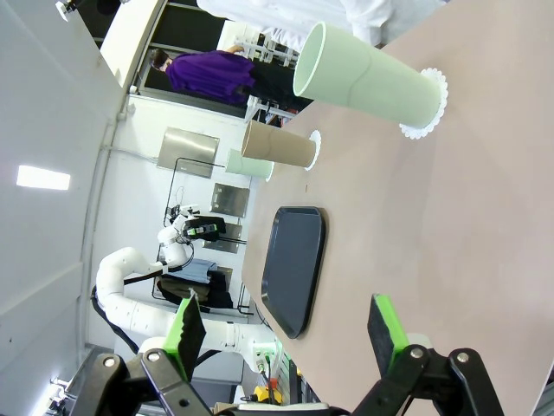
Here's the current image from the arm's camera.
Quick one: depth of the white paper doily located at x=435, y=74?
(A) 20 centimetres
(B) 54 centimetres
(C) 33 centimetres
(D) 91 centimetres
C
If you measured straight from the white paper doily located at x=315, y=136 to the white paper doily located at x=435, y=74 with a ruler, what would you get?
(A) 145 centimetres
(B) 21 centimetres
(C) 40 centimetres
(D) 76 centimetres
C
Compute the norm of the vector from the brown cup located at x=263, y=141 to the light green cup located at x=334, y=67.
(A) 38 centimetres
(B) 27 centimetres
A
